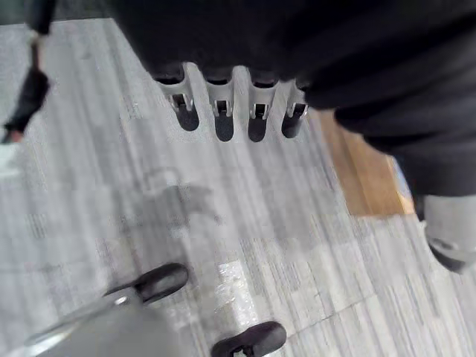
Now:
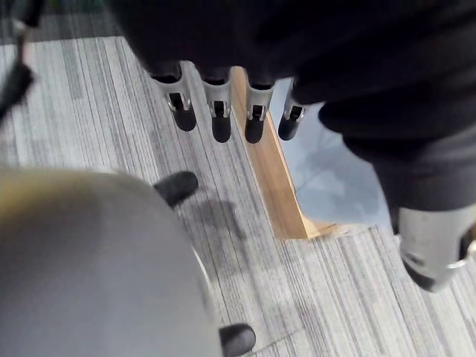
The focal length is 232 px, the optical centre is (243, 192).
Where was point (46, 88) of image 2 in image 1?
hidden
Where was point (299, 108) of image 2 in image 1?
on the gripper
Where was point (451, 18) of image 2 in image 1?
on the gripper
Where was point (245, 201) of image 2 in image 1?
[323, 183]
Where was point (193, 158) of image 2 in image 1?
[280, 145]
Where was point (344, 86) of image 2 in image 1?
on the gripper
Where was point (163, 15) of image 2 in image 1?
on the gripper
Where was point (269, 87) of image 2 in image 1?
on the gripper
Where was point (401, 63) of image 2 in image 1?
on the gripper
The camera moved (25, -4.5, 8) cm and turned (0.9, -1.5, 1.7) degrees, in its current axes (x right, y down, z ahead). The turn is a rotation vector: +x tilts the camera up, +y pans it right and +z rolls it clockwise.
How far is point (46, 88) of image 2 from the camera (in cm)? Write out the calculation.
Same point in image 1: hidden, so can't triangulate
Estimated depth ≈ 55.7 cm
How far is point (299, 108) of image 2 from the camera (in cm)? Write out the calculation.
Same point in image 1: it moves with the camera, so can't triangulate
Estimated depth ≈ 14.2 cm
